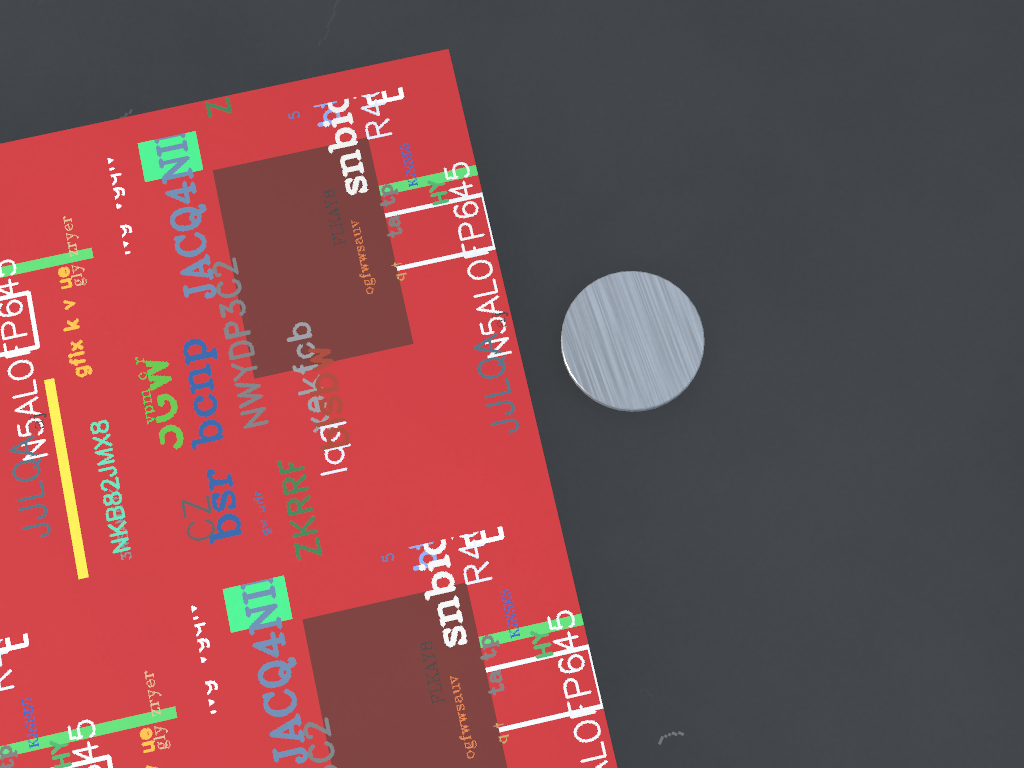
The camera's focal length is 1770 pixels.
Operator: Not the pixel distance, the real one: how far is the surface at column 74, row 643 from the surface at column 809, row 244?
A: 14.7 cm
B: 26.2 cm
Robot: A
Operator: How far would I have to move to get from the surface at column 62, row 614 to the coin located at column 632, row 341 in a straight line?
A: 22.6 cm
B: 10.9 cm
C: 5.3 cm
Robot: B
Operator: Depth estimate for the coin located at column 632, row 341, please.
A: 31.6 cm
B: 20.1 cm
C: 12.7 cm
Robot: A
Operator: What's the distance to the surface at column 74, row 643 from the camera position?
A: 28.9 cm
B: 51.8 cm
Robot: A
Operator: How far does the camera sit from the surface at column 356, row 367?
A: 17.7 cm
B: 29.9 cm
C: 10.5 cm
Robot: B
